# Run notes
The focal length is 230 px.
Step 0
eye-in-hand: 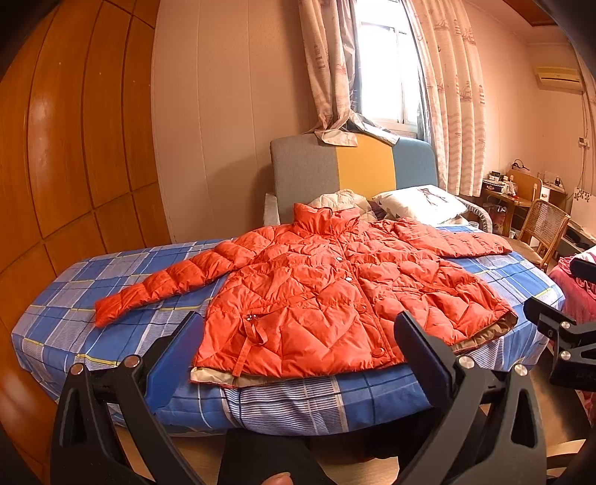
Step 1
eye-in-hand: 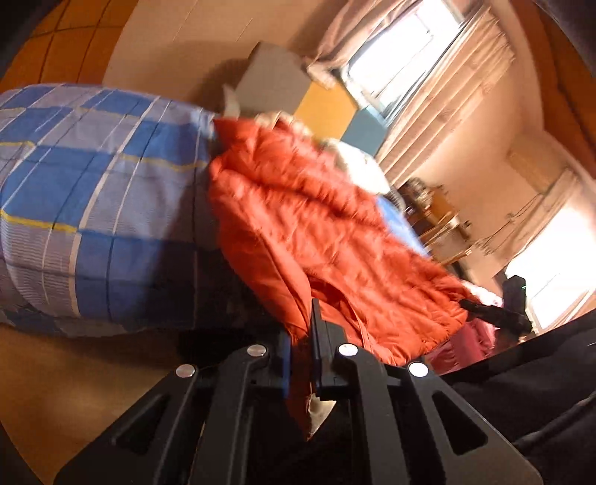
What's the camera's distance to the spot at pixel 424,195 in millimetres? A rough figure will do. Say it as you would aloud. Two thousand seventy-five millimetres.
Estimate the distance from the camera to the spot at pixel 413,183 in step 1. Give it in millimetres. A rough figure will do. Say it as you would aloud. Two thousand seventy-seven millimetres.
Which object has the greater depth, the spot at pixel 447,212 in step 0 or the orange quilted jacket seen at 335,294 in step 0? The spot at pixel 447,212 in step 0.
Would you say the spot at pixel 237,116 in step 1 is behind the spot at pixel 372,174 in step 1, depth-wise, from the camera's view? Nope.
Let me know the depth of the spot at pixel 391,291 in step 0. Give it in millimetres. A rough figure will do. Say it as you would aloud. Three hundred ninety millimetres.
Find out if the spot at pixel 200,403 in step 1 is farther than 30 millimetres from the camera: Yep.
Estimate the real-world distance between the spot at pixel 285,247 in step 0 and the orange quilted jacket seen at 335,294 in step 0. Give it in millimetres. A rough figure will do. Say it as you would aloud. Two hundred thirty millimetres.
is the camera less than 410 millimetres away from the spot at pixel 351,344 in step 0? Yep.
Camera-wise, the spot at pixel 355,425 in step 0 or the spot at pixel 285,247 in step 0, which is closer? The spot at pixel 355,425 in step 0.
